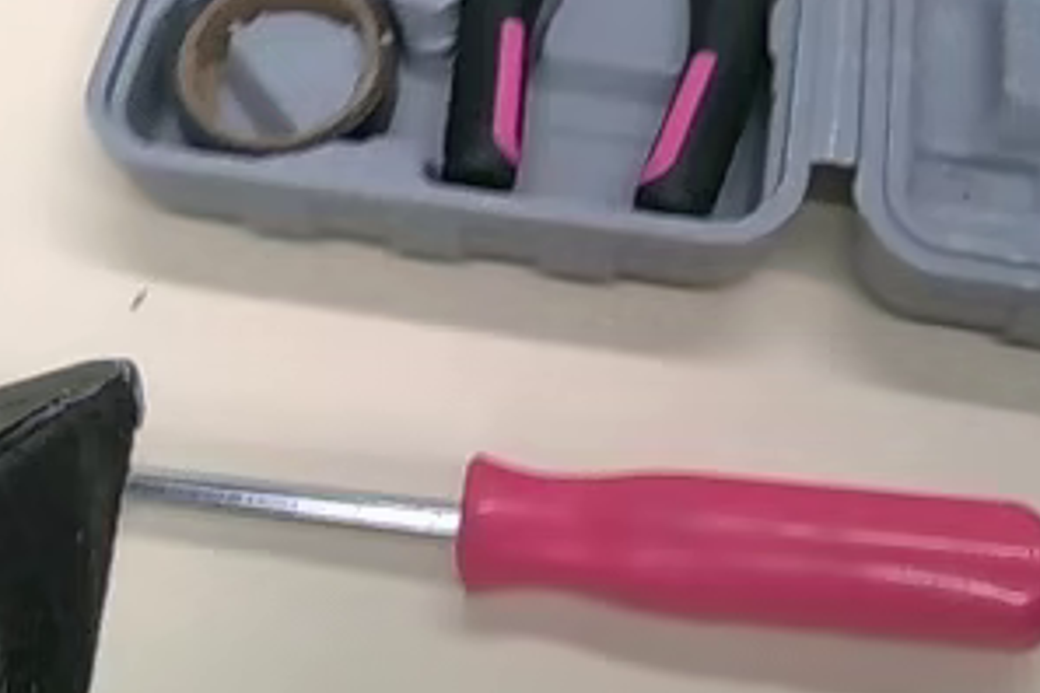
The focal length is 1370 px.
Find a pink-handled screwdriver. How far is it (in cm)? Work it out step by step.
Position in the image: (691, 547)
Edge pixels: (596, 601), (607, 476)
Apparent span = √((607 - 596)² + (601 - 476)²) = 125 px
True span ≈ 1.8 cm
Depth = focal length × true span / apparent span = 1370 × 1.8 / 125 = 19.7 cm
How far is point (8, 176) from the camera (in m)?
0.242
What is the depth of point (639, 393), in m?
0.221
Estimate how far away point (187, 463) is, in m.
0.217
